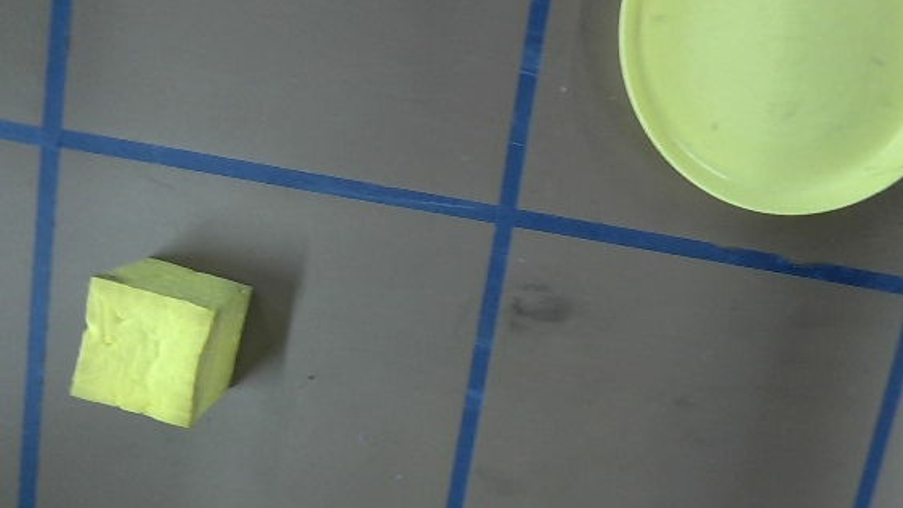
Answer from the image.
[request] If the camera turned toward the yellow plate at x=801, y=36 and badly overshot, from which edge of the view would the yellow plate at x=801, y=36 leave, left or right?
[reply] Left.
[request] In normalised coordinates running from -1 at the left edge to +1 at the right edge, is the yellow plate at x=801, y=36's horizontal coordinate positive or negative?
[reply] Positive.
